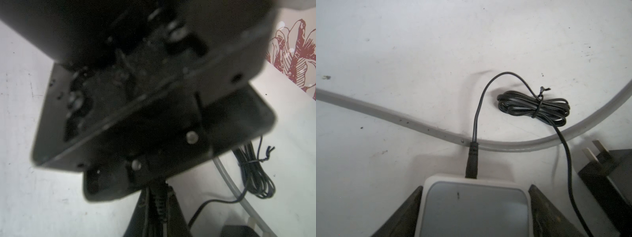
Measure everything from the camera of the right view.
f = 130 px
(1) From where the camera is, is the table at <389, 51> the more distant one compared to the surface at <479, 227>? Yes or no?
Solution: yes
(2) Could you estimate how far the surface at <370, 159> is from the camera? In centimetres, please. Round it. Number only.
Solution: 10
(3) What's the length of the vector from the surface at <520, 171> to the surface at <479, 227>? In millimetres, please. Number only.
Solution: 48
